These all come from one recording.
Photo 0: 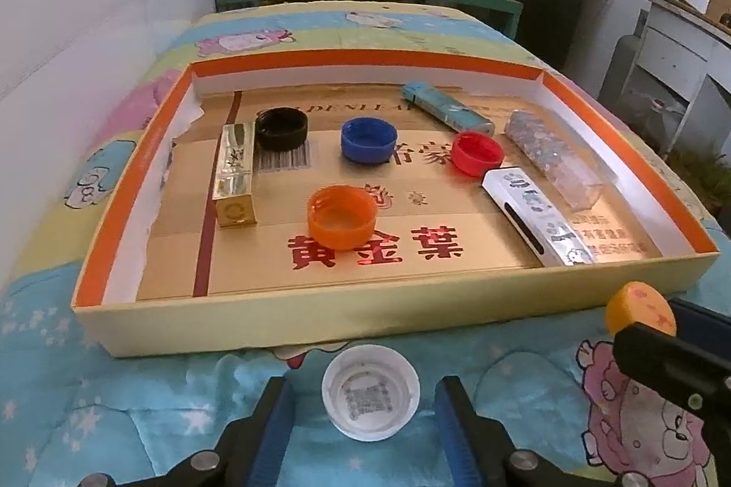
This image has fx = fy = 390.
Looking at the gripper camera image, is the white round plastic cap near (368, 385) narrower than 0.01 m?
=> No
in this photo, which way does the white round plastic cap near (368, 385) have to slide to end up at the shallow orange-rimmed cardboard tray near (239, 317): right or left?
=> Left
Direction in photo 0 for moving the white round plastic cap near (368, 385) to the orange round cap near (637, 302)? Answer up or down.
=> Up
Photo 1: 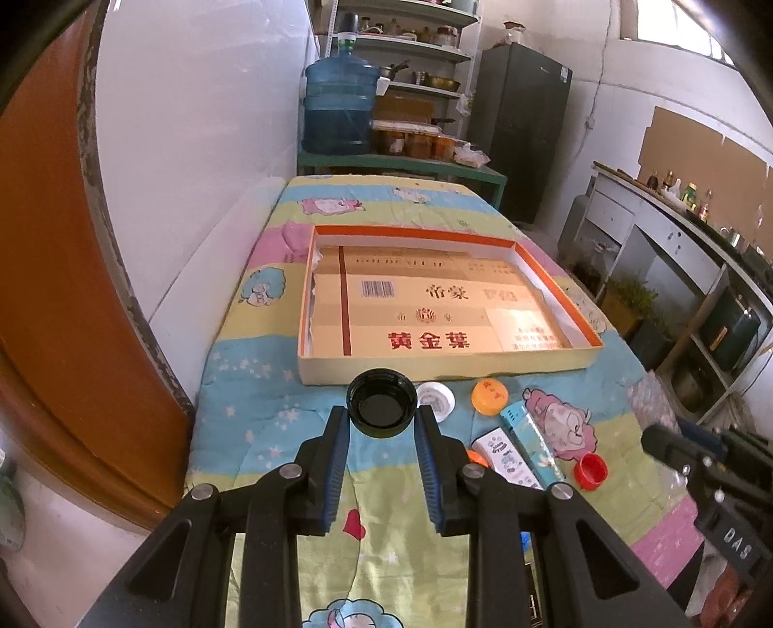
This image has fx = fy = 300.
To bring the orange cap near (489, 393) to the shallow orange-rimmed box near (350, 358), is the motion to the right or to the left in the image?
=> Left
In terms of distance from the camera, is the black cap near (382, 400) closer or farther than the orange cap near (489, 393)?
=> Closer
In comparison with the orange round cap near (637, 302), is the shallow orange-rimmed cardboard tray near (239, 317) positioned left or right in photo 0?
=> Left
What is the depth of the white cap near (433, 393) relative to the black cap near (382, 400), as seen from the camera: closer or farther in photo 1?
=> Farther
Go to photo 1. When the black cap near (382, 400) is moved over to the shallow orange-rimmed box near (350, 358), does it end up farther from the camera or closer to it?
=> Farther
